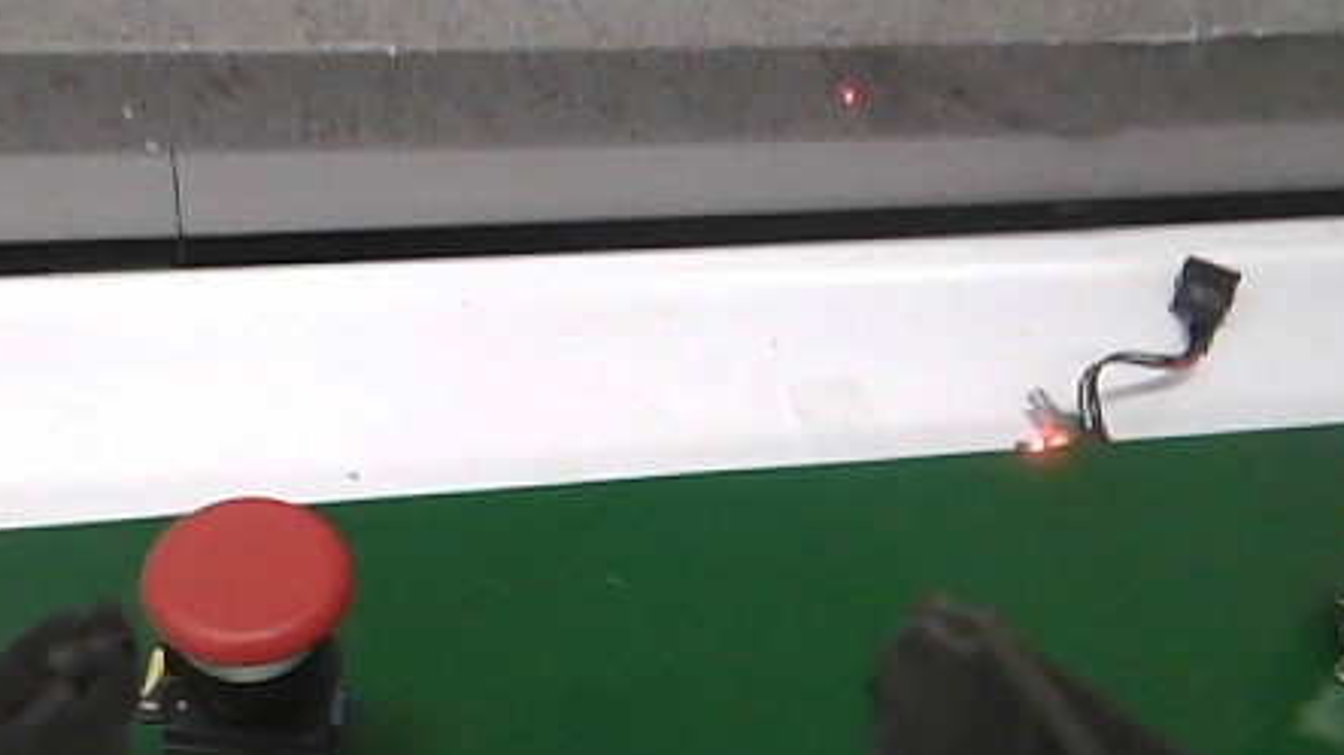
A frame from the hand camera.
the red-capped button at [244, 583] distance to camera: 10.6 in
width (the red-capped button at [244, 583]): 1.5 in
